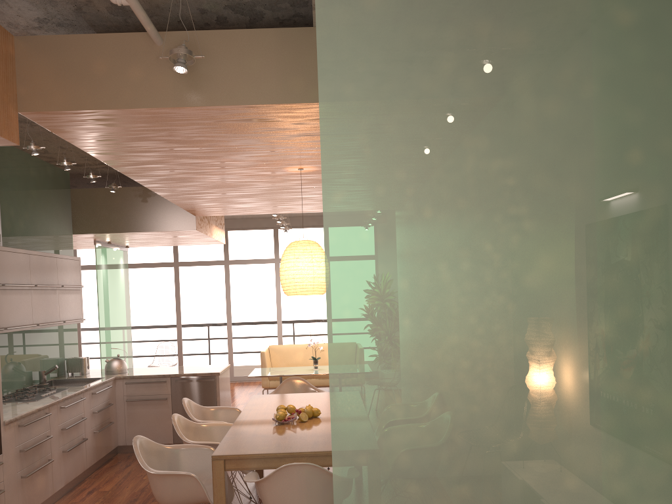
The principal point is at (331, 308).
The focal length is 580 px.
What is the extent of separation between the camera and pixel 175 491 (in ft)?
12.0

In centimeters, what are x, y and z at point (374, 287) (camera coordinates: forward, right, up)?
(207, 15, 7)

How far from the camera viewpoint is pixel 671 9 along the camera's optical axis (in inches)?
80.9

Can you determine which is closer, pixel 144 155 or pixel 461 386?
pixel 461 386

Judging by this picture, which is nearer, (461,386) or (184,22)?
(461,386)

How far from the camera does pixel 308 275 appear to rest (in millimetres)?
4567

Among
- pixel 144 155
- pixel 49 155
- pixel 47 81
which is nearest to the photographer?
pixel 47 81

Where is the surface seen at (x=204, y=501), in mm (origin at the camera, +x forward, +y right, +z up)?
(3685, -811, -1231)

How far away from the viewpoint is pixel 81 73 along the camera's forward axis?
3.07 meters

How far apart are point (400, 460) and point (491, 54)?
4.87 feet

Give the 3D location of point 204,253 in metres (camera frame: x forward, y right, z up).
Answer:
(11.73, -2.58, 1.11)

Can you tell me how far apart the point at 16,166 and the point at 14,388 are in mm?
2290

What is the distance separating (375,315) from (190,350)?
10.2 metres

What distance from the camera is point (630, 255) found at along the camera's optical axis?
81.9 inches

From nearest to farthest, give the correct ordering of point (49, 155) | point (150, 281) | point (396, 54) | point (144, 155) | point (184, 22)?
point (396, 54), point (184, 22), point (144, 155), point (49, 155), point (150, 281)

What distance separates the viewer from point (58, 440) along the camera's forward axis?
205 inches

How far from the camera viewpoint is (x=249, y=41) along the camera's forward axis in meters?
3.08

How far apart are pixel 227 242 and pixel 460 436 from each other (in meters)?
10.1

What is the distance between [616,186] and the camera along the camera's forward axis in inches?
81.5

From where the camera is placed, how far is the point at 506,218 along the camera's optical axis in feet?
6.79

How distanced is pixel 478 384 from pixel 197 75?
219 centimetres

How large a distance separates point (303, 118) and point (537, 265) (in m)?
1.83

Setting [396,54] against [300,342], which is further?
[300,342]
